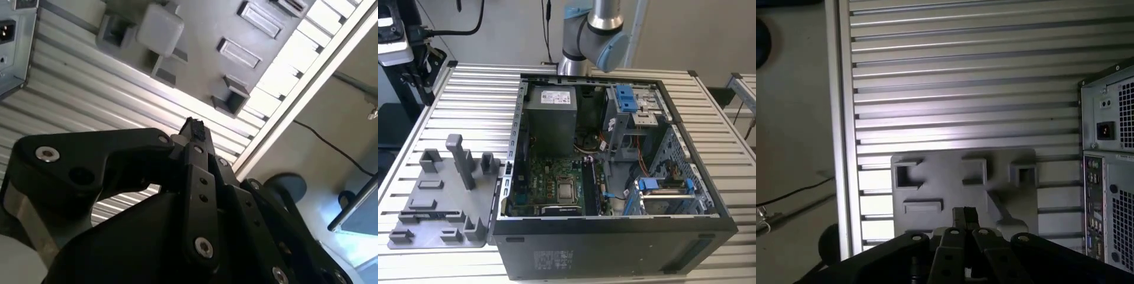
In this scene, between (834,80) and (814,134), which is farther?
(814,134)

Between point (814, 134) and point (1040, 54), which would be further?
point (814, 134)

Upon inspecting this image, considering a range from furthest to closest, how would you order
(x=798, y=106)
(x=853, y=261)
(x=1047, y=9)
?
1. (x=798, y=106)
2. (x=1047, y=9)
3. (x=853, y=261)

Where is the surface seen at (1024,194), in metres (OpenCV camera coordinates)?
(0.117, 0.073, 0.347)

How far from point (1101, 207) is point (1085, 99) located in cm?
15.1

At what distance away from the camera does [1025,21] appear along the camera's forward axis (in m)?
0.343

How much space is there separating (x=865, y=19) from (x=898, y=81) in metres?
0.111

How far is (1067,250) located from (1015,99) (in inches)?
10.90

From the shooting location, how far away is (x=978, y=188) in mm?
347

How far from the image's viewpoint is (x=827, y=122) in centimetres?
117.4

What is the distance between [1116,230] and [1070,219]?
80 millimetres

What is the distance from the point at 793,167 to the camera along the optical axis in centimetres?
119.5

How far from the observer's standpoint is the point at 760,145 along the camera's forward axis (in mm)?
1203

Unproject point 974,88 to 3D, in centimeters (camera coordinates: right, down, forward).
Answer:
(4.4, -8.4, 35.1)

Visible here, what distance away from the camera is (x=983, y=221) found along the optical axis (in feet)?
1.141

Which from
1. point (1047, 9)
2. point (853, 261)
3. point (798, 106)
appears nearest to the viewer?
point (853, 261)

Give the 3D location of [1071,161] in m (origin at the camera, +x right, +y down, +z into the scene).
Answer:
(0.188, 0.026, 0.346)

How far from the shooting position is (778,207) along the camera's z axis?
1209 millimetres

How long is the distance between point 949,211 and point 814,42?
4.000ft

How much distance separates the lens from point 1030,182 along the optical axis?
32.9 centimetres

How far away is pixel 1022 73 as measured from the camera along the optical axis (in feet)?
1.135

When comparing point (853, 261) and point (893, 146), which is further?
point (893, 146)
